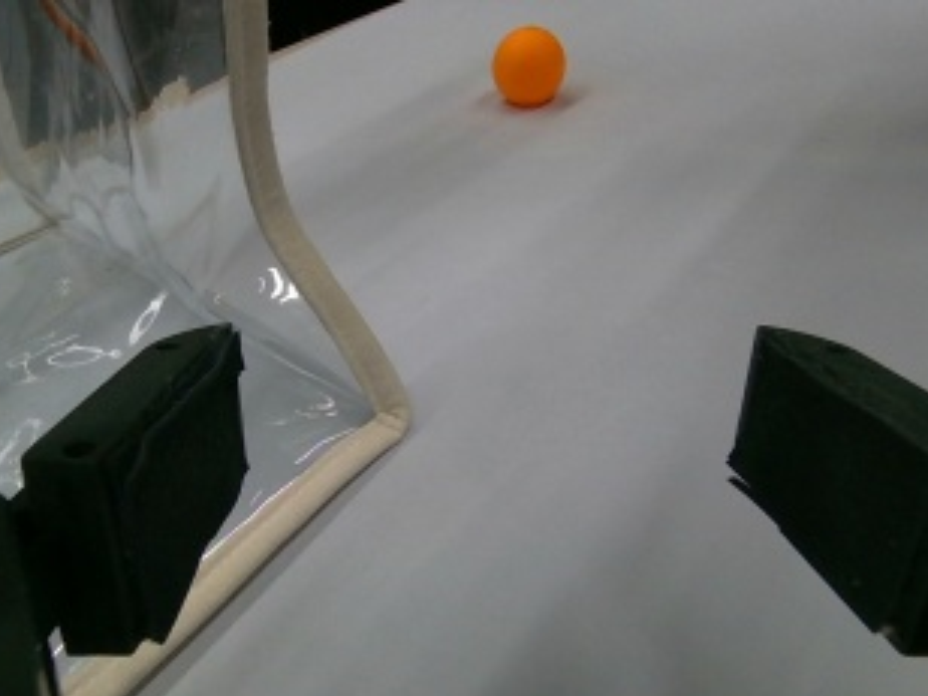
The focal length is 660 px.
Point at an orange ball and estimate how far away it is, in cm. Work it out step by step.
Pixel: (528, 64)
Opposite edges: (492, 66), (564, 66)
Apparent span = 564 - 492 = 72 px
Real span ≈ 3.9 cm
Depth = focal length × real span / apparent span = 660 × 3.9 / 72 = 35.8 cm
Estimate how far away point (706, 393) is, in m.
0.191
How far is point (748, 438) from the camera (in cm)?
9.6
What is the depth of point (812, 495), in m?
0.084
